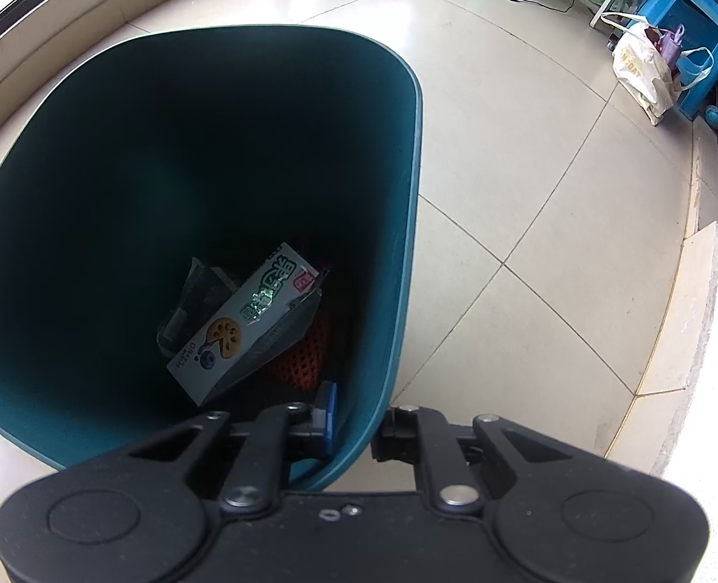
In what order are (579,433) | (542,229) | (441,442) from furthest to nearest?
(542,229)
(579,433)
(441,442)

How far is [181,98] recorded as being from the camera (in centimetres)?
17.7

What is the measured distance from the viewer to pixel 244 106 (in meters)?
0.186

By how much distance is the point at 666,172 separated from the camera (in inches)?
22.54

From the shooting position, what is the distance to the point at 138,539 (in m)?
0.038

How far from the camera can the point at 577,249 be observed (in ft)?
1.567

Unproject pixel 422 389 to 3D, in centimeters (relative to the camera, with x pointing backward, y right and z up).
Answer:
(-39.6, 7.1, -11.1)

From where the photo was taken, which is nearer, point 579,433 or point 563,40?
point 579,433

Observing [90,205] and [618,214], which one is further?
[618,214]

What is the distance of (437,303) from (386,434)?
351 millimetres

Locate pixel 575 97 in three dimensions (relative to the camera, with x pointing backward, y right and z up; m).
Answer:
(-0.610, 0.466, 0.433)

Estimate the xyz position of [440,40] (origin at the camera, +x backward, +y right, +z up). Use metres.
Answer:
(-0.624, 0.167, 0.534)

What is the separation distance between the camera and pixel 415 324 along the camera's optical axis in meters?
0.424

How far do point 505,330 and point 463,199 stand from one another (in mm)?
193

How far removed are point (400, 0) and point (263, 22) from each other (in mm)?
341

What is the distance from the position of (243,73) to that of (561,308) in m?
0.462

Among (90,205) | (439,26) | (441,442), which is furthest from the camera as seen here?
(439,26)

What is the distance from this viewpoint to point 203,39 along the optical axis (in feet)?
0.470

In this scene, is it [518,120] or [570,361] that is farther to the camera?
[518,120]

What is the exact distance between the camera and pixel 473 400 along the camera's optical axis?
39.7cm

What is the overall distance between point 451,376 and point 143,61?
16.26 inches

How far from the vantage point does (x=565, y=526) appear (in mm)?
41

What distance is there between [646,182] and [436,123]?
46.6 centimetres
